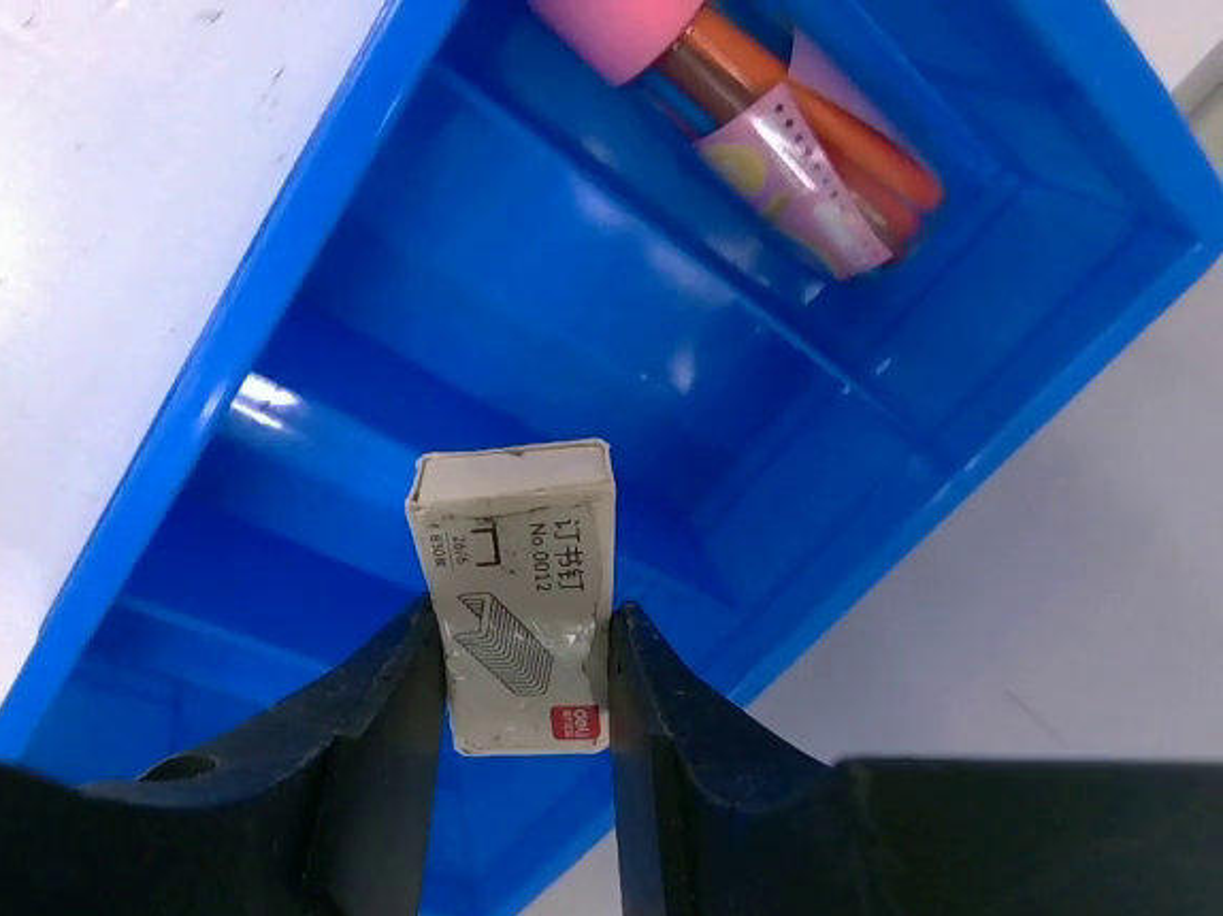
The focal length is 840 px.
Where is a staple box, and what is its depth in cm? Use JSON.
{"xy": [516, 597], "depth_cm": 13.1}
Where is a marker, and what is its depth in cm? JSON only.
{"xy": [797, 154], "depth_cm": 21.3}
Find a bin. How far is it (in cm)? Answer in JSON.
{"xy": [497, 277], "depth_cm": 26.0}
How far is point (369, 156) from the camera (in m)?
0.160
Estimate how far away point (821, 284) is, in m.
0.283
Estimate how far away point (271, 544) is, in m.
0.292
